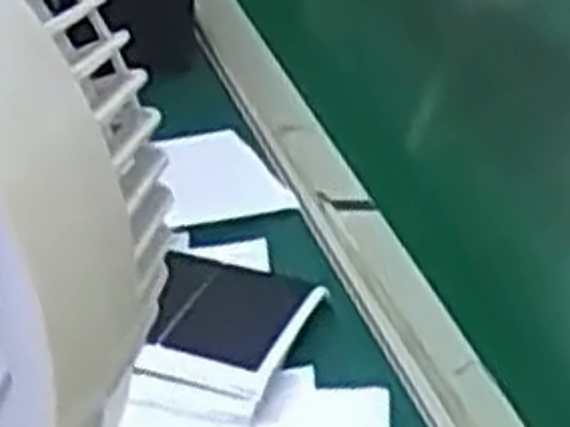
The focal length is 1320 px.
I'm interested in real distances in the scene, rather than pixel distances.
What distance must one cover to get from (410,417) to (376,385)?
0.026 metres

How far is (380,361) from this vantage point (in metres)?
0.639

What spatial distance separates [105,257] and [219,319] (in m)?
0.310

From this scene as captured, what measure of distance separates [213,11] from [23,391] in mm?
679

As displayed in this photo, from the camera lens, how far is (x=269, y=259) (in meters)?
0.707

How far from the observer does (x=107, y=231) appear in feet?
1.091

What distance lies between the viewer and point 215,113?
0.875 metres

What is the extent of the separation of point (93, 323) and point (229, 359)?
10.82 inches

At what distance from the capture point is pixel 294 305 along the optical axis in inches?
25.61

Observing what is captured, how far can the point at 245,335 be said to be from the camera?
63.0 centimetres

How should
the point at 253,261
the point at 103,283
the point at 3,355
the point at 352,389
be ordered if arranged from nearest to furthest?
1. the point at 3,355
2. the point at 103,283
3. the point at 352,389
4. the point at 253,261

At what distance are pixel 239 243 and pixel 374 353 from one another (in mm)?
112

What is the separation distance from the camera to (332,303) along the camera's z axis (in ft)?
2.174

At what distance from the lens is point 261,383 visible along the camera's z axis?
0.613 metres

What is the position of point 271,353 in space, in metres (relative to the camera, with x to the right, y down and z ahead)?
(-0.006, 0.066, 0.622)

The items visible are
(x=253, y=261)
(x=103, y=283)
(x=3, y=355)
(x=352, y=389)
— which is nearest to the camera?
(x=3, y=355)

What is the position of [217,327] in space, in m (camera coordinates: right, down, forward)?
(-0.032, 0.055, 0.639)

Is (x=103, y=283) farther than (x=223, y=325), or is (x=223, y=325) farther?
(x=223, y=325)

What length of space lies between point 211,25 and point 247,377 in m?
0.394

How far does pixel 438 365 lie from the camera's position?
642mm

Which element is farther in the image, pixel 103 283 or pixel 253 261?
pixel 253 261

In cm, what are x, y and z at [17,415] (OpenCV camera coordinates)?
(-5.5, 4.2, 27.7)
